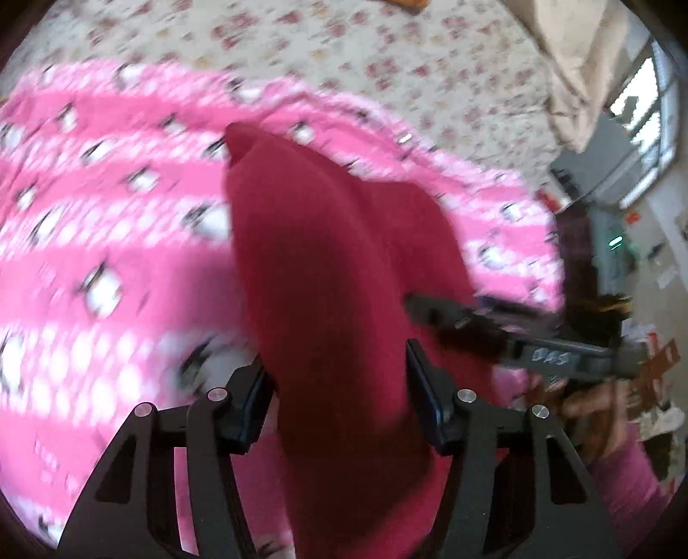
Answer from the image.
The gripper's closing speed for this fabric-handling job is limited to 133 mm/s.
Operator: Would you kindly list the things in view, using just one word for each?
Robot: Garment, gripper, blanket, hand
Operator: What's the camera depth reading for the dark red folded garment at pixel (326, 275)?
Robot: Estimated at 10.7 centimeters.
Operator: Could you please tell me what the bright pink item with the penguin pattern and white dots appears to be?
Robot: A patterned cloth or blanket
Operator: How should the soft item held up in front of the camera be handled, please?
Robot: Please grip it gently but securely and lift it slowly so the fabric doesn't snag or slip.
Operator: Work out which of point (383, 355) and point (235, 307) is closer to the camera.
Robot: Point (383, 355) is the nearer one.
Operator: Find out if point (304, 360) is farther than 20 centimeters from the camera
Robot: no
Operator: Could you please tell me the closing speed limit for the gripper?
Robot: 133 mm/s
